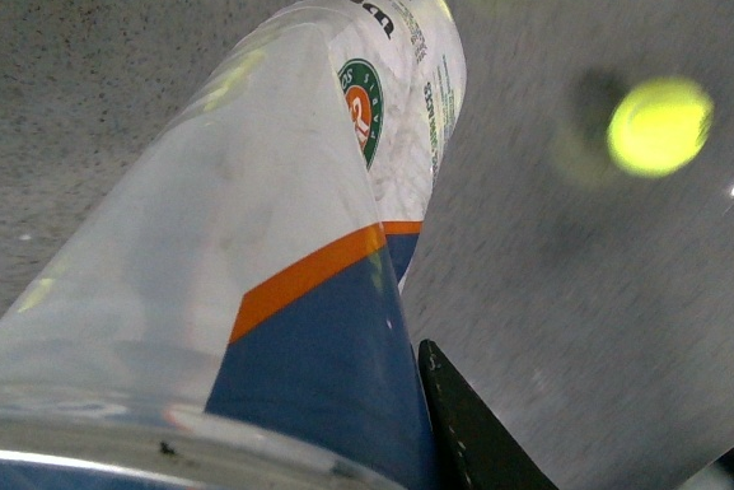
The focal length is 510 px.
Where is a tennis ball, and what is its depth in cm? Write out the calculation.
Pixel: (659, 125)
Edges: (614, 115), (706, 138)
Span in the image = sqrt((706 - 614)^2 + (138 - 115)^2) = 95 px
Actual span: about 6.6 cm
Distance from the camera = focal length * actual span / span in the image = 510 * 6.6 / 95 = 35.4 cm
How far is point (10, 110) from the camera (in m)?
0.281
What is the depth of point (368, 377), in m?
0.070
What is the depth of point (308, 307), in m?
0.070
